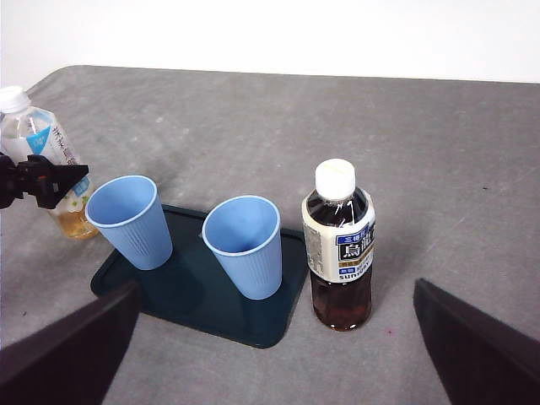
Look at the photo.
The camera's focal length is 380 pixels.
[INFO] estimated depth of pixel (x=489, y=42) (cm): 66
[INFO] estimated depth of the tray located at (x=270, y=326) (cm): 43
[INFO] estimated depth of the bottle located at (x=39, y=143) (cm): 45
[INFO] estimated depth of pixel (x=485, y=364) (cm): 9
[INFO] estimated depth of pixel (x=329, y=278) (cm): 35
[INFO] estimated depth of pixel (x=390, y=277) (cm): 45
